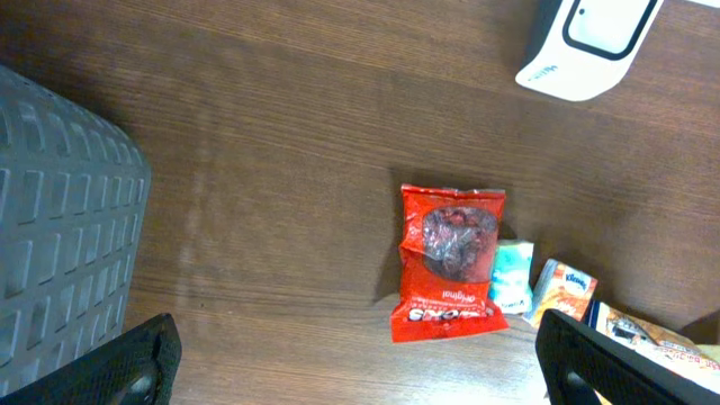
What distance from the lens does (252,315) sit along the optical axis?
1.261ft

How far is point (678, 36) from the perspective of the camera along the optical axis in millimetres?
418

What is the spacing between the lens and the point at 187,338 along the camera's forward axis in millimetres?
378

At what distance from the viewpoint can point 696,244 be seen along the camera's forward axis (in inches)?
16.97

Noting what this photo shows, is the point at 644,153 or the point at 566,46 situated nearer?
the point at 566,46

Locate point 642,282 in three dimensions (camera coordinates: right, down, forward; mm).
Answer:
(331, 94, 426)

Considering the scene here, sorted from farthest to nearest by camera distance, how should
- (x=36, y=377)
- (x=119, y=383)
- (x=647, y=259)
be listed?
1. (x=647, y=259)
2. (x=36, y=377)
3. (x=119, y=383)

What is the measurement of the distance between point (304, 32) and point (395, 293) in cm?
29.3

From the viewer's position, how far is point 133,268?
1.197 ft

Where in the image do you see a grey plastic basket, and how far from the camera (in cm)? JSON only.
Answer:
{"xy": [55, 225], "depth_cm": 20.0}

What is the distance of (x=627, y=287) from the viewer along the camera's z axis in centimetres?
42.5

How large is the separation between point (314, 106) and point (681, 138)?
427 millimetres

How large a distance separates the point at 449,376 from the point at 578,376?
370 mm

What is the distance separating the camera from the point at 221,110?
1.225 ft

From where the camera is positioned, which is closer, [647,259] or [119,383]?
[119,383]

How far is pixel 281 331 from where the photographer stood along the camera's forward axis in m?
0.39

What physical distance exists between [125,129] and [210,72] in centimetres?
10.3

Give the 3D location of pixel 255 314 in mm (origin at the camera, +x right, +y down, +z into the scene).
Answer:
(-112, 117, 385)
